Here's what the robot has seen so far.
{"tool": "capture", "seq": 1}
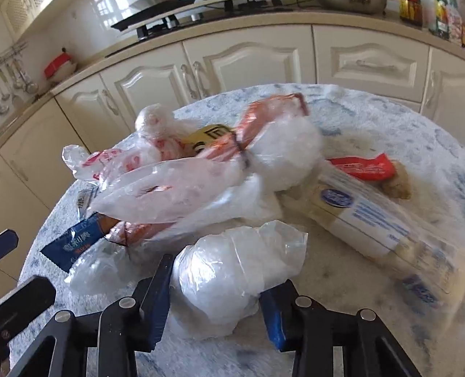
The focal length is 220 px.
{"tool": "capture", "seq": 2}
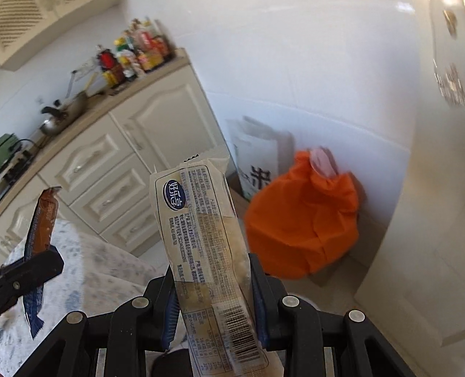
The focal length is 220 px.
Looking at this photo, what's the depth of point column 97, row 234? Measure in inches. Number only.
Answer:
37.0
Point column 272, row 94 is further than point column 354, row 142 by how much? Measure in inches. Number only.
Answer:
5.1
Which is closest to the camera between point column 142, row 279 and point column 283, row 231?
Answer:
point column 142, row 279
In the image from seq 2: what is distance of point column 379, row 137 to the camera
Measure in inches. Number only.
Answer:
16.6
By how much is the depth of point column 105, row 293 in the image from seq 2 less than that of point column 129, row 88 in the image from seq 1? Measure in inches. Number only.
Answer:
19.7
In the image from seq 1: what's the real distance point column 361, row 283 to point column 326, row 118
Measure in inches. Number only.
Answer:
6.9
